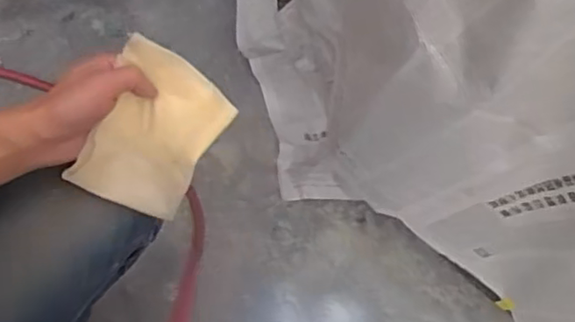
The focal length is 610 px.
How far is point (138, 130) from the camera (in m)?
0.514
